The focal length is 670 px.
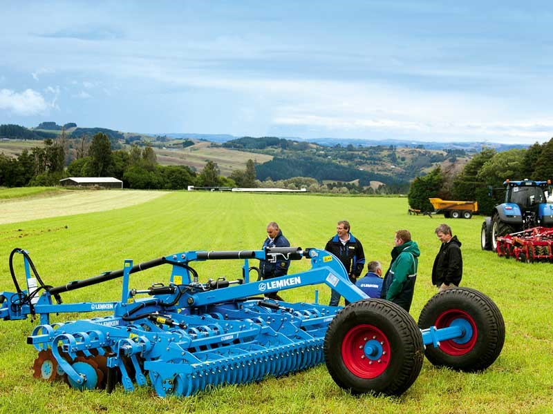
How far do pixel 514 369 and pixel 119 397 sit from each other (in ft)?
15.5

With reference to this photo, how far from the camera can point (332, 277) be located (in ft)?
24.1

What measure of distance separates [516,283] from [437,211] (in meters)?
35.7

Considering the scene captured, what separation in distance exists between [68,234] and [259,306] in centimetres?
2249

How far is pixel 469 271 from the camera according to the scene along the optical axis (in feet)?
60.5

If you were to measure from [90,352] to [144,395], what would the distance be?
918mm

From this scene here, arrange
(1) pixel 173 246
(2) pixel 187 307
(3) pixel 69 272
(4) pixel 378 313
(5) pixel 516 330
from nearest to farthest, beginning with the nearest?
(4) pixel 378 313 < (2) pixel 187 307 < (5) pixel 516 330 < (3) pixel 69 272 < (1) pixel 173 246

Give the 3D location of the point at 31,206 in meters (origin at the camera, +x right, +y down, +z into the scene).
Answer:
(-21.14, -0.03, 57.50)

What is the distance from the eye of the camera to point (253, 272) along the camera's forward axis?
17.1 m

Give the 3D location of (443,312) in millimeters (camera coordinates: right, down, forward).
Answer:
(1997, 1261, 7973)

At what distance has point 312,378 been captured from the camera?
7648 millimetres

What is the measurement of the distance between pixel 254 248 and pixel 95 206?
38341 mm

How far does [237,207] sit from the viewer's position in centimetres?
6144

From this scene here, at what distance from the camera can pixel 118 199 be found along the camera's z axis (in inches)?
2985

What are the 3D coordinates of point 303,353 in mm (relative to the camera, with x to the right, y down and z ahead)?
(317, 1748, 7930)

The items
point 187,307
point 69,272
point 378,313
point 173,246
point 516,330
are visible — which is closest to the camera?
point 378,313

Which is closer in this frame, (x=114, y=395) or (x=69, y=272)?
(x=114, y=395)

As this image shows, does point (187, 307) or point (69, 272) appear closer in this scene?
point (187, 307)

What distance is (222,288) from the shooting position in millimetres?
8109

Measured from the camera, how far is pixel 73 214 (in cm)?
4622

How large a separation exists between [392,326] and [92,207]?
180 ft

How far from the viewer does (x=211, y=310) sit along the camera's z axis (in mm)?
8914

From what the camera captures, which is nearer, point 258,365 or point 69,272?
point 258,365
